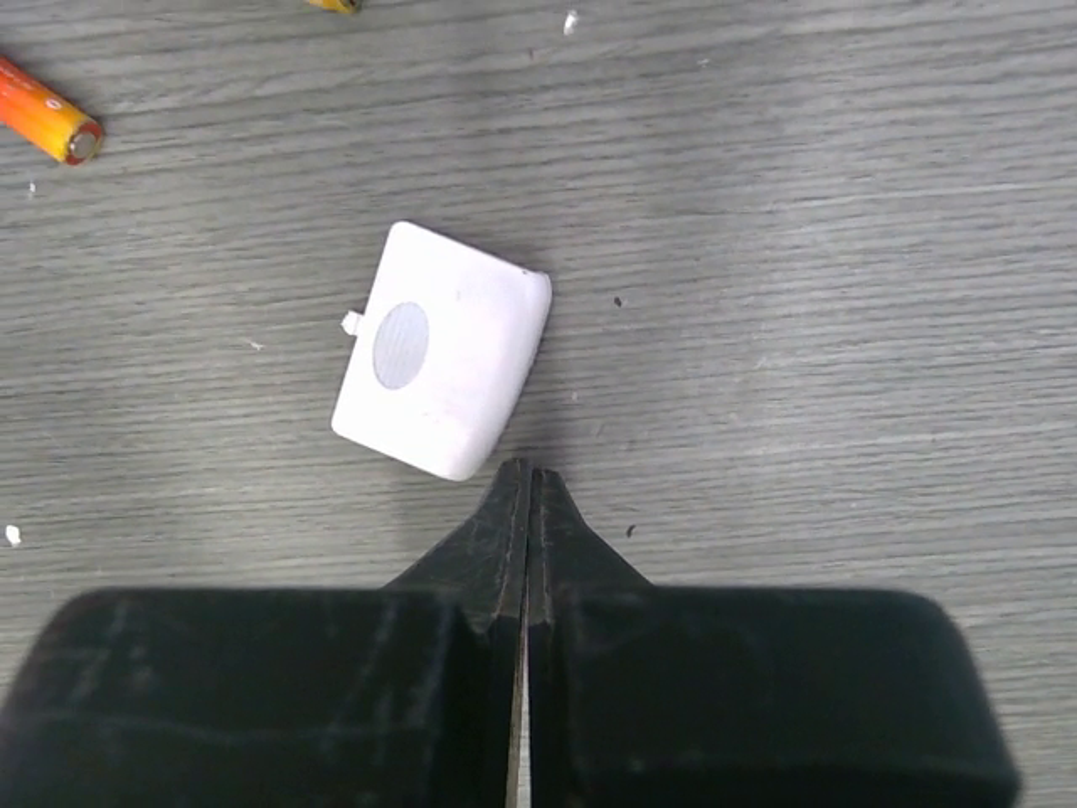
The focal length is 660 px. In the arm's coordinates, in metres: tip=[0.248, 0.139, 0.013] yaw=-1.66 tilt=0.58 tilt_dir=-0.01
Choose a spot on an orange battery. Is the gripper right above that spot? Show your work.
Orange battery: at (58, 127)
Spot straight below the gripper: (529, 480)
Gap right in the image ~ -0.086 m
Gap up in the image ~ 0.074 m
Image right, in the arm's axes = (cos(yaw), sin(yaw)) = (cos(-1.66), sin(-1.66)) = (-0.089, -0.996)
Image up, in the arm's axes = (-sin(yaw), cos(yaw)) = (0.996, -0.089)
Move = gap right * image right + gap up * image up = -0.086 * (-0.089, -0.996) + 0.074 * (0.996, -0.089) = (0.081, 0.079) m
Target = tip + move = (0.248, 0.139) + (0.081, 0.079) = (0.329, 0.218) m
Distance to move = sqrt(0.081**2 + 0.079**2) = 0.113 m
Lined up (within 0.02 m)? 0.113 >= 0.02, so no
